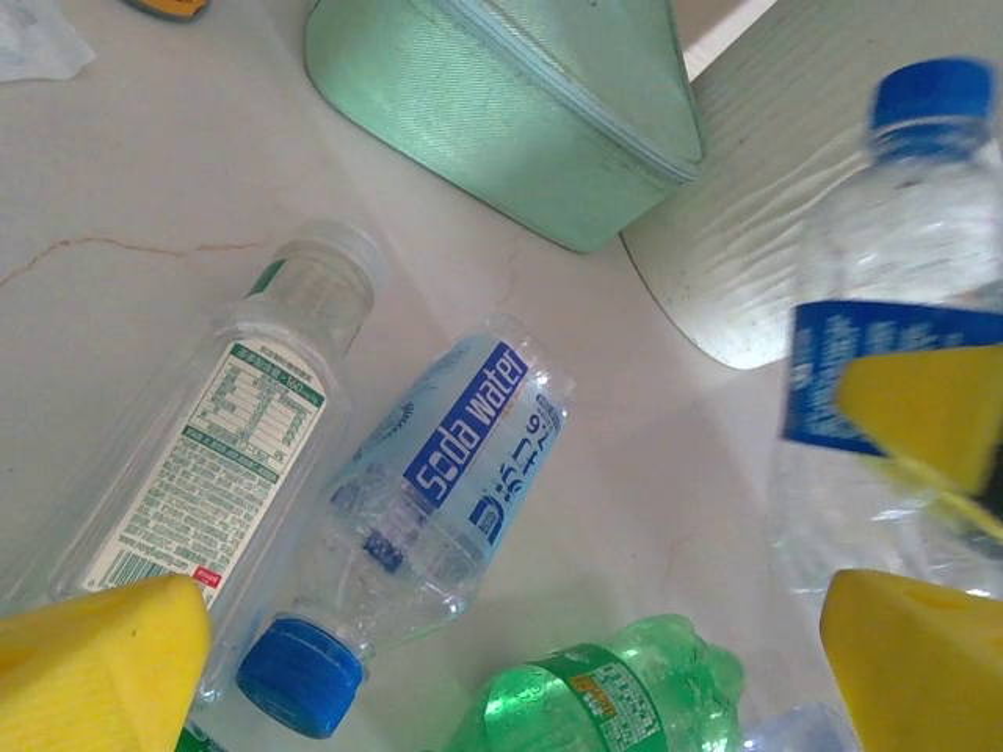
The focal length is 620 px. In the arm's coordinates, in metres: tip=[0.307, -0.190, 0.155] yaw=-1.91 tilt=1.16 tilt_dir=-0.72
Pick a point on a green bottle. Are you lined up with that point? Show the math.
Green bottle: pixel (619, 690)
Spot straight below the gripper: (261, 669)
Gap right in the image ~ 0.118 m
Gap up in the image ~ 0.000 m
Image right, in the arm's axes = (cos(yaw), sin(yaw)) = (cos(-1.91), sin(-1.91)) = (-0.333, -0.943)
Image up, in the arm's axes = (-sin(yaw), cos(yaw)) = (0.943, -0.333)
Move = gap right * image right + gap up * image up = 0.118 * (-0.333, -0.943) + 0.000 * (0.943, -0.333) = (-0.039, -0.111) m
New position = tip + move = (0.307, -0.190) + (-0.039, -0.111) = (0.268, -0.301) m
Distance to move = sqrt((-0.039)**2 + (-0.111)**2) = 0.118 m
Lined up (within 0.02 m)? 0.118 >= 0.02, so no
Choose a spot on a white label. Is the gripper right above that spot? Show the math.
White label: pixel (235, 447)
Spot straight below the gripper: (261, 669)
Gap right in the image ~ -0.026 m
Gap up in the image ~ 0.048 m
Image right, in the arm's axes = (cos(yaw), sin(yaw)) = (cos(-1.91), sin(-1.91)) = (-0.333, -0.943)
Image up, in the arm's axes = (-sin(yaw), cos(yaw)) = (0.943, -0.333)
Move = gap right * image right + gap up * image up = -0.026 * (-0.333, -0.943) + 0.048 * (0.943, -0.333) = (0.054, 0.009) m
New position = tip + move = (0.307, -0.190) + (0.054, 0.009) = (0.361, -0.181) m
Distance to move = sqrt(0.054**2 + 0.009**2) = 0.055 m
Lined up (within 0.02 m)? 0.055 >= 0.02, so no
